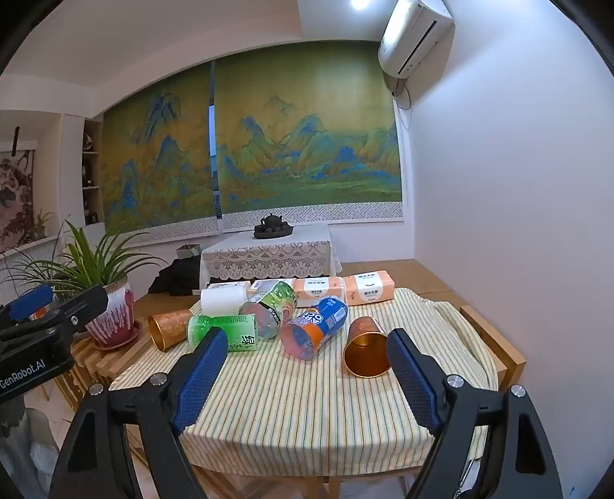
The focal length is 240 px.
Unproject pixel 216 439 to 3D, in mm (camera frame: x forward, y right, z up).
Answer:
(202, -107, -220)

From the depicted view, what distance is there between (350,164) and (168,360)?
1.794 meters

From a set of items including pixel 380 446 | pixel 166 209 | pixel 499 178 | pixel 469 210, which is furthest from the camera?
pixel 166 209

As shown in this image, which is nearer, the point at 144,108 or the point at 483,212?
the point at 483,212

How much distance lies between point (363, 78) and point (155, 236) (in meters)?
2.352

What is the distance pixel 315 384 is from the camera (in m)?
0.297

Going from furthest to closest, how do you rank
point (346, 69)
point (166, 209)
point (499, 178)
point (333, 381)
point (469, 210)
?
1. point (166, 209)
2. point (346, 69)
3. point (469, 210)
4. point (499, 178)
5. point (333, 381)

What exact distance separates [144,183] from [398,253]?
7.967ft

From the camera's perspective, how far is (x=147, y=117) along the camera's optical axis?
173.6cm

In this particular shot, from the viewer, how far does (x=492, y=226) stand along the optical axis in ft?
2.769

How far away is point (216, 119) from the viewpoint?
68.90 inches

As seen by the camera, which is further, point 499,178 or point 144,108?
point 144,108

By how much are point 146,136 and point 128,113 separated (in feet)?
1.606

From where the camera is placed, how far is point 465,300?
1.107 metres

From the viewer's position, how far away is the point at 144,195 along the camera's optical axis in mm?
1915

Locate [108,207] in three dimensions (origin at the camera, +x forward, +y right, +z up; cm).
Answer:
(195.7, -217.0, 50.3)

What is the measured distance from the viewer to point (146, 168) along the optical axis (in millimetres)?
1855

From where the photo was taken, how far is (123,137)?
1783 mm

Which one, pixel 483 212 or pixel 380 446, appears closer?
pixel 380 446

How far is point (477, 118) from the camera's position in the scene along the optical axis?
796 millimetres

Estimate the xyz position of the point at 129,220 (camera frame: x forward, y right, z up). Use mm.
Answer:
(1977, -1819, 325)

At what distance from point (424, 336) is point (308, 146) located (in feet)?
5.674

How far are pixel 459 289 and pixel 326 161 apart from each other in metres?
1.325
